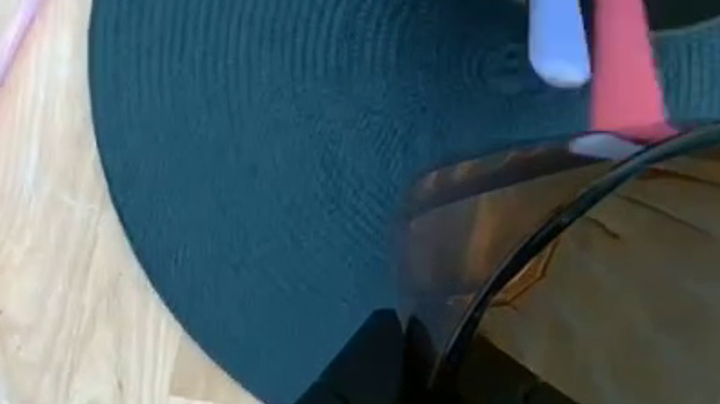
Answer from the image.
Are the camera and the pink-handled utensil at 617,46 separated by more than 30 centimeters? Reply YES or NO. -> NO.
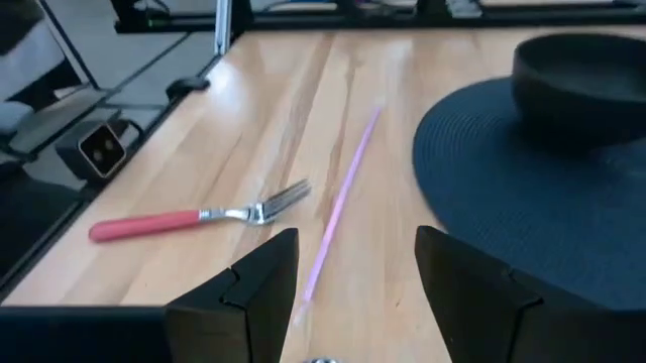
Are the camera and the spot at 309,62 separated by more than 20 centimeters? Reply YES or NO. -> YES.
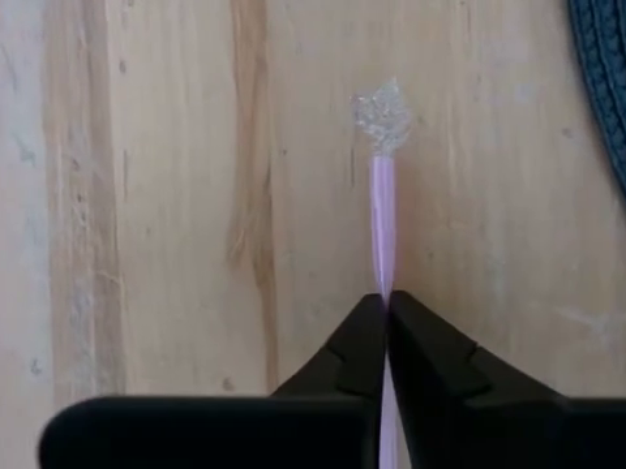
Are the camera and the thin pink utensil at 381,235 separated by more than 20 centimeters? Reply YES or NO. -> NO.
